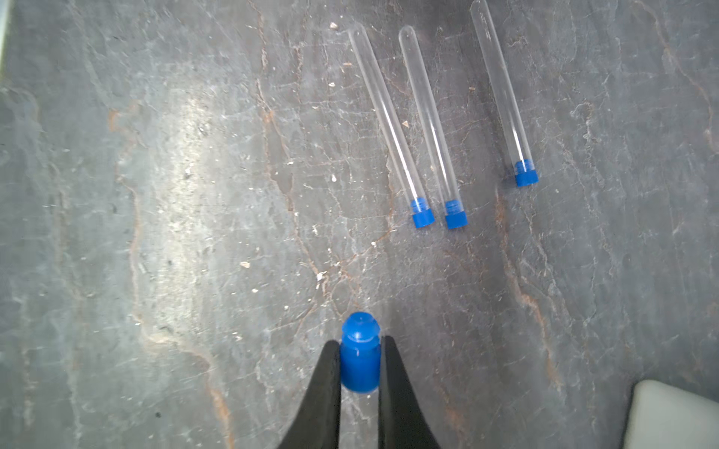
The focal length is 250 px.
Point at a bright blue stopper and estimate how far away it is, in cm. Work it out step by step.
Location: (360, 356)
Edges: (340, 353), (380, 352)
Size in the image = sqrt((380 - 340)^2 + (353 - 352)^2) = 40 px
True size: about 1.4 cm
Distance from the camera = focal length * true size / size in the image = 250 * 1.4 / 40 = 8.8 cm
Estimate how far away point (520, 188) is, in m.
0.232
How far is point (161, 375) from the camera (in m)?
0.170
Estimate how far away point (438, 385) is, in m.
0.207
